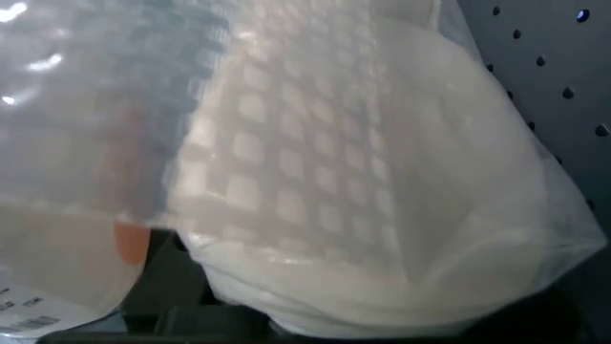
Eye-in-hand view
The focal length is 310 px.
What's the 3D distance the spot at pixel (510, 56) to the spot at pixel (546, 33) (cm)?
2.4cm
Which is closer to the camera if you compare the spot at pixel (510, 56) and the spot at pixel (607, 125)?
the spot at pixel (607, 125)
I need to know: is the spot at pixel (591, 69) nearer the camera than the spot at pixel (482, 17) is? (yes/no)
yes
please estimate depth for the spot at pixel (546, 33)
Measure in cm.
18.0cm
Give me the range from the camera to the spot at pixel (515, 45). Measure in cm.
19.9cm
depth from camera for the spot at pixel (595, 69)
Measure in cm.
15.4cm
